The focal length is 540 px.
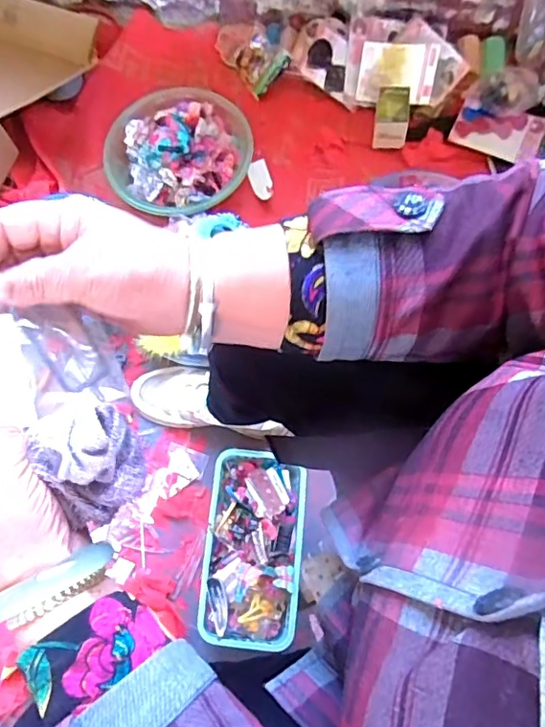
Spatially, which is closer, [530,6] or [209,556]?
[209,556]

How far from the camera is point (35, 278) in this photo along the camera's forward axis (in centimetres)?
27.4

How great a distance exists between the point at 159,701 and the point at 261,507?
49.1 centimetres

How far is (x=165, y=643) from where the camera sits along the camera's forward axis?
0.864ft

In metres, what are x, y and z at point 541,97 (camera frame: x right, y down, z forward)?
(0.431, -0.424, 1.037)

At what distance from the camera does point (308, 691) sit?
355 millimetres

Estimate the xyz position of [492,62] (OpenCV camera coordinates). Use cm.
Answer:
(37.2, -51.2, 110.1)

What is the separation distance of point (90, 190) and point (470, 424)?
0.898m

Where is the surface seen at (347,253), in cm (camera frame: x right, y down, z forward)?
(3.6, -5.5, 30.4)

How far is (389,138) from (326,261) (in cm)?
79.2

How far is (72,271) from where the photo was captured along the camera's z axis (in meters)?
0.269

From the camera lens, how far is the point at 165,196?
0.919m

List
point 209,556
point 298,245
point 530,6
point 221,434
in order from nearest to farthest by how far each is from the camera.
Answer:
point 298,245
point 209,556
point 221,434
point 530,6

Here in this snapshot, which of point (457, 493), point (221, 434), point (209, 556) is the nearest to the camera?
point (457, 493)

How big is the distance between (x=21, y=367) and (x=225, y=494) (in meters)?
0.498

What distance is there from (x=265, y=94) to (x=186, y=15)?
237 mm

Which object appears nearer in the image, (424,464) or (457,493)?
(457,493)

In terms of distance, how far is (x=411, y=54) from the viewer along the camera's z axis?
1029 mm

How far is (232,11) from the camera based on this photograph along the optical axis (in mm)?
1109

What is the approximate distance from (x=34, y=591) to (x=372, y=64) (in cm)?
103.4

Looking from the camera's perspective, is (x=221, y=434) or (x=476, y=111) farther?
(x=476, y=111)

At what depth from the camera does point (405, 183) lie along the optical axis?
885 mm

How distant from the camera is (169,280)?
285mm
